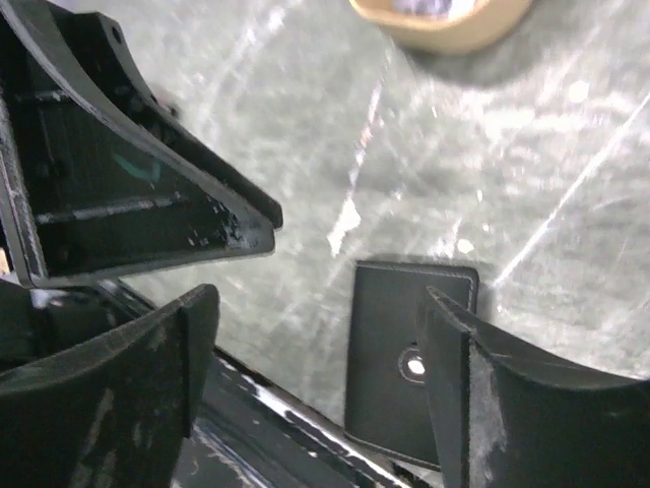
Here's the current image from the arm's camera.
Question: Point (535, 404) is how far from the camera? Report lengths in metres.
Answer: 0.065 m

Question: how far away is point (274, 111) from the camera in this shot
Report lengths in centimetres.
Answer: 33.9 cm

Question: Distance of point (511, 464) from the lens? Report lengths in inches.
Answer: 2.9 in

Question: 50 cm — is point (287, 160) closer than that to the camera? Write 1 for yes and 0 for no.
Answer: 1

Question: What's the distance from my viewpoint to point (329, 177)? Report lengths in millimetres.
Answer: 303 mm

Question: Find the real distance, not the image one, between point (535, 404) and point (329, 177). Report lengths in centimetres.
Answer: 25.0 cm

